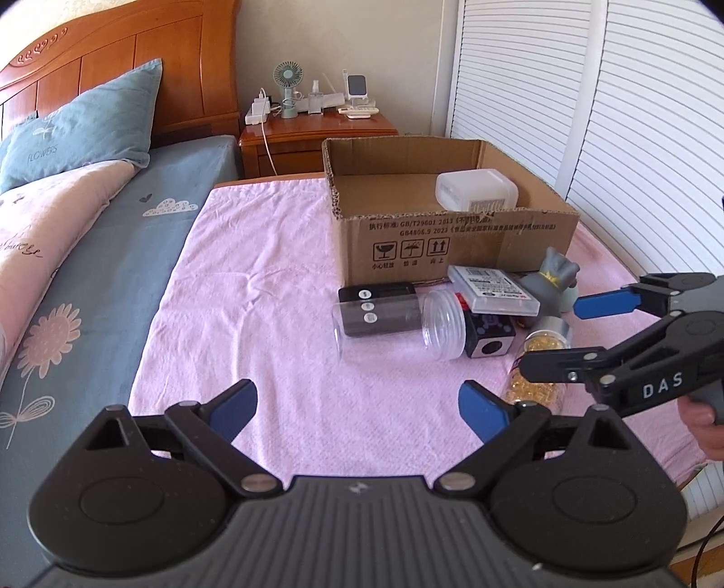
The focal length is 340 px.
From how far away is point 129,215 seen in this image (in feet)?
1.952

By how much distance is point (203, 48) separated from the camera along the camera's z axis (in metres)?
0.777

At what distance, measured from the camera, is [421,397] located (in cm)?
23.3

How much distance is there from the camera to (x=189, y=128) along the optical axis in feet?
3.044

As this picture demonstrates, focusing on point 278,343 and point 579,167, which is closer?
point 278,343

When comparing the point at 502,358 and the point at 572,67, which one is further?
the point at 572,67

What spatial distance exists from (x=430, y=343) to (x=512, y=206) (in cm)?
21.7

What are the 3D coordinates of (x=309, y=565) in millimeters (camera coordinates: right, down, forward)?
(-7, 39, 39)

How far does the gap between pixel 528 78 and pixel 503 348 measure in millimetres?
882

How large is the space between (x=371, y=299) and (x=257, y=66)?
1.178 m

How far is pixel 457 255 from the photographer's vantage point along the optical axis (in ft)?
0.976

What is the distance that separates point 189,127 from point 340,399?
1108 millimetres

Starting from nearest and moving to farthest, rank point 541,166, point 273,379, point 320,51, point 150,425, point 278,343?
point 150,425, point 273,379, point 278,343, point 541,166, point 320,51

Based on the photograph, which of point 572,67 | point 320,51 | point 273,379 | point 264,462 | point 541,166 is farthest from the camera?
point 320,51

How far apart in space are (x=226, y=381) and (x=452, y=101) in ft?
4.530

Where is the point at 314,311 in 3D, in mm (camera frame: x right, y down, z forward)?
(-38, 7, 294)

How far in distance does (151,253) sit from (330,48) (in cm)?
104.0

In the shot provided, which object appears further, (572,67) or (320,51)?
(320,51)

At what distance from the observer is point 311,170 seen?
0.966 metres

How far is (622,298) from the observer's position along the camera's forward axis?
19.6 cm

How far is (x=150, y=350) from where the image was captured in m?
0.254

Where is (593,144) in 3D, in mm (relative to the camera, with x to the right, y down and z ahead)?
(501, -339, 529)

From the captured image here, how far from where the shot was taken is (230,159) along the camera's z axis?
84.7cm
